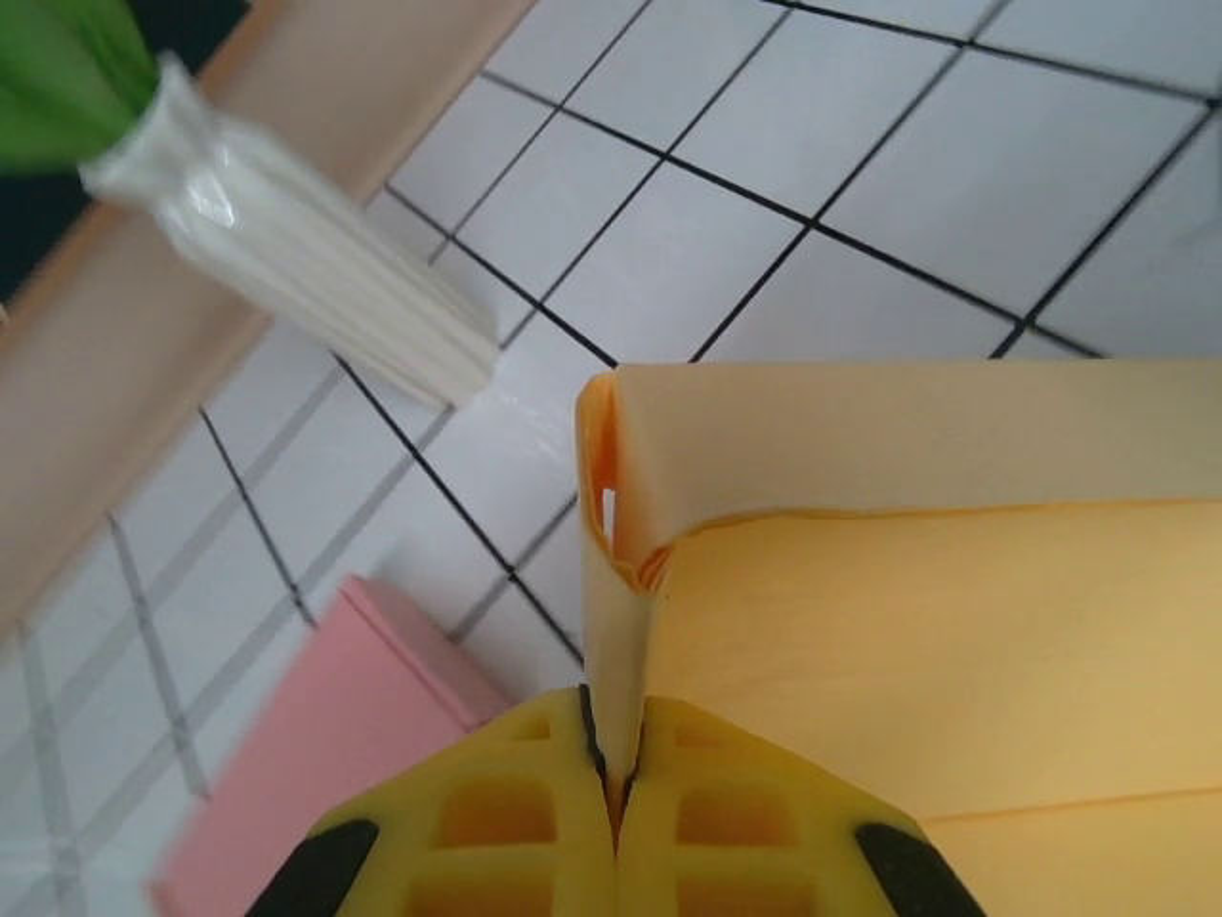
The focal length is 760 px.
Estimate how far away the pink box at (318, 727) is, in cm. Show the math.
True span ≈ 13.7 cm
Edges: (180, 836), (440, 633)
Span in the image = √((440 − 180)² + (836 − 633)²) = 330 px
Distance from the camera = focal length × true span ÷ span in the image = 760 × 13.7 ÷ 330 = 31.6 cm
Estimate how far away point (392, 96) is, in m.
0.514
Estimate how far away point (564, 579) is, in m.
0.318
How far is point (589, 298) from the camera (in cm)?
37.2
